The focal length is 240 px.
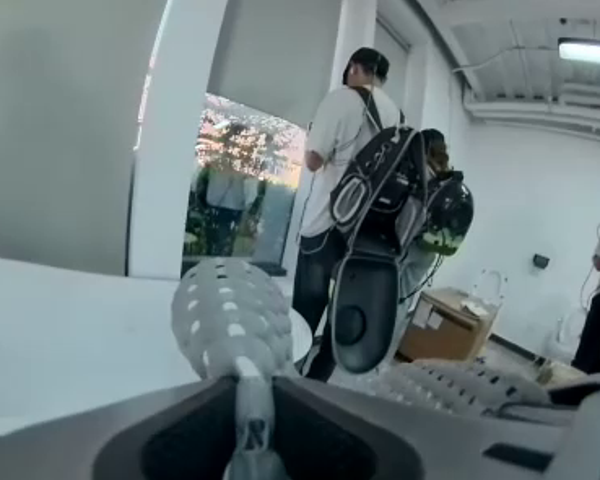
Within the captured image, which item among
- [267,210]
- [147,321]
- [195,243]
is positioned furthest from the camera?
[267,210]

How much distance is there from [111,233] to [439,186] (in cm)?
161.5

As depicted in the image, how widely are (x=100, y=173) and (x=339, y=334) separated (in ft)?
3.650

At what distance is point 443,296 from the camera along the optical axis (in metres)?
1.577

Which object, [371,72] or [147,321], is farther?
[371,72]

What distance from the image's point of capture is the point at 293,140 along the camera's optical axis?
1.306 m

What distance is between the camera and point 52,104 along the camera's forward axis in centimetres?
55.7

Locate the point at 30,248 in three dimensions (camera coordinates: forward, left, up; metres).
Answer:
(0.596, 1.015, -0.010)

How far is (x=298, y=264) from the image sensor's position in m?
1.058

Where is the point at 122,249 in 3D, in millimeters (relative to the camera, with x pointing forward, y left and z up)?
(855, 732, -31)

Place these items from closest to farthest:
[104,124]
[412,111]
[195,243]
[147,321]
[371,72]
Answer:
[147,321], [104,124], [371,72], [195,243], [412,111]

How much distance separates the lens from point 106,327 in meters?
0.484

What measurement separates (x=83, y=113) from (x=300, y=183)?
3.647 ft

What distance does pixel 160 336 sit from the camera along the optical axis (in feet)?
1.833

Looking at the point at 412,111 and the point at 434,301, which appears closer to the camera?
the point at 434,301

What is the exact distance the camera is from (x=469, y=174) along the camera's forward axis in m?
2.541

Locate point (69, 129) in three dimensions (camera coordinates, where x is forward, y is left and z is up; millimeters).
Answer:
(622, 819, 434)

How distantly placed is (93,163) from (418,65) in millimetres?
2325

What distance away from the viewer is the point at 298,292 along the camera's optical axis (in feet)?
3.443

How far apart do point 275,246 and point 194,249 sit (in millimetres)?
492

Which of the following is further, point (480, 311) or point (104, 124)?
point (480, 311)

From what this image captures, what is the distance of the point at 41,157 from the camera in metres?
0.573

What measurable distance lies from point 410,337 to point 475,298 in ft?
2.102
